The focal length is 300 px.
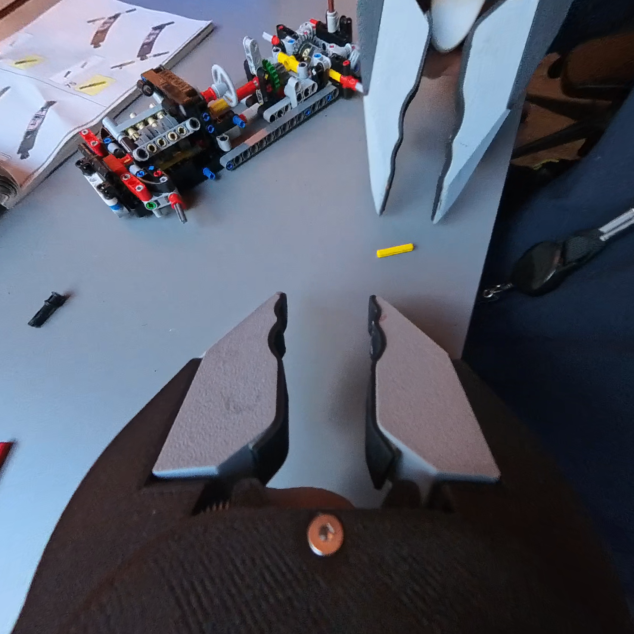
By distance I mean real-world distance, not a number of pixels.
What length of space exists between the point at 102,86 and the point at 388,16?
0.280 meters

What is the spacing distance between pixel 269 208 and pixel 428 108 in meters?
0.160

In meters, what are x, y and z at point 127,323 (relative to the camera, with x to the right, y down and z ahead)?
(-0.117, 0.005, 0.191)

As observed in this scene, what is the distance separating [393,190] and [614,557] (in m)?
0.245

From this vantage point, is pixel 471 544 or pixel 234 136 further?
pixel 234 136

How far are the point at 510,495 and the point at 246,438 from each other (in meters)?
0.056

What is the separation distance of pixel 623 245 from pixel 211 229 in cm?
24.4

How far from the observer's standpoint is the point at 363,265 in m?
0.194

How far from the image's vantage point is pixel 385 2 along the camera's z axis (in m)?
0.150

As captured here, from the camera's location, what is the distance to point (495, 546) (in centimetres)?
4.6

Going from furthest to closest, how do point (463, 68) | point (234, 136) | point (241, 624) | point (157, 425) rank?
point (234, 136) → point (463, 68) → point (157, 425) → point (241, 624)

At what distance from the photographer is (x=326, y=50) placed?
271 mm

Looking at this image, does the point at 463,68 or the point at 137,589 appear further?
the point at 463,68

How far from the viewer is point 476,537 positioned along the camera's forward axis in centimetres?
4.7

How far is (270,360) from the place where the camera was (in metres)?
0.093

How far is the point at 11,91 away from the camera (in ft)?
0.978

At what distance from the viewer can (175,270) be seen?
20.5cm

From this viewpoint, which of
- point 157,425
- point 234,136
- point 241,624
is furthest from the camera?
point 234,136

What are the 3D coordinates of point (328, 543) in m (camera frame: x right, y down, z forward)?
(0.002, 0.039, 0.051)

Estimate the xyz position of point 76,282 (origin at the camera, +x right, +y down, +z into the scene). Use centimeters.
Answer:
(-16.0, -2.3, 20.8)

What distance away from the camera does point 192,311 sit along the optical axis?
0.627 ft

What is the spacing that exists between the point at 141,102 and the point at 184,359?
0.259m
